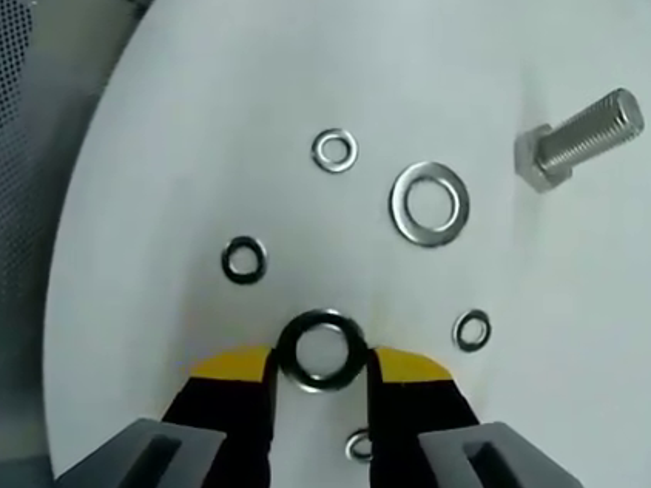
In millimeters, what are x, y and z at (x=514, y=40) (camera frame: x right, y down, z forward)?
(114, -114, 141)

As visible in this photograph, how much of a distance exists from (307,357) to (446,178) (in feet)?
0.313

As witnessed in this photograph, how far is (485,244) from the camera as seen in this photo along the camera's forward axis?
0.133 metres

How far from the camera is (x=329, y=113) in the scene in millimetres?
134

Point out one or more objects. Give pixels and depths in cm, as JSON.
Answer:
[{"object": "bolt", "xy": [582, 136], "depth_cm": 9.2}, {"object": "dark large washer", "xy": [323, 351], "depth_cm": 12.8}]

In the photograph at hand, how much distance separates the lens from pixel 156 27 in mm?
135

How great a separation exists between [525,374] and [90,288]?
213 millimetres

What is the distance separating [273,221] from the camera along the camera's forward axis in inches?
5.15

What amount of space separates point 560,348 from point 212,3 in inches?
10.35

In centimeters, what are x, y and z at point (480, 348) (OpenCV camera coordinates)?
(6.9, 4.8, 13.1)

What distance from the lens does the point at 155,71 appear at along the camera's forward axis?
0.133 meters

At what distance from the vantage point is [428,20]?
13.9cm

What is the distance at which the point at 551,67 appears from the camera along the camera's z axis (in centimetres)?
14.1

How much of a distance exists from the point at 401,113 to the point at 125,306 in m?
0.152

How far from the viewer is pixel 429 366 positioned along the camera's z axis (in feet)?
0.301
